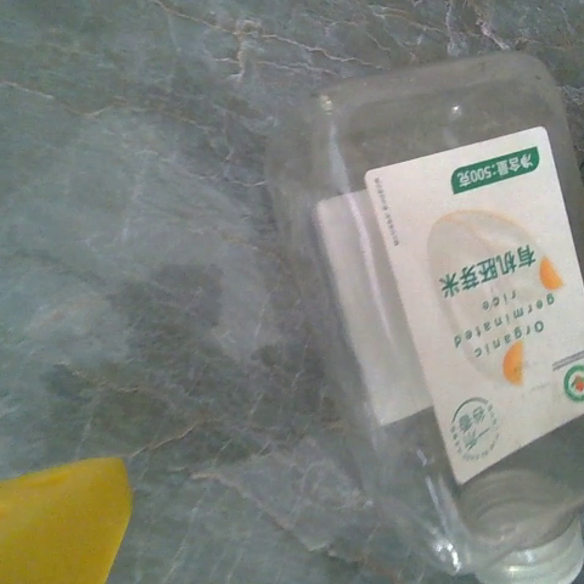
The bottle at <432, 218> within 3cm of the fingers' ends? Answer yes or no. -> No.
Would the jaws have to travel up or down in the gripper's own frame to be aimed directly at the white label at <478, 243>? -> It's up.
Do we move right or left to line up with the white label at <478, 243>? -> Right, no doubt.
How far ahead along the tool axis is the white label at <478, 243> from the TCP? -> About 2in.
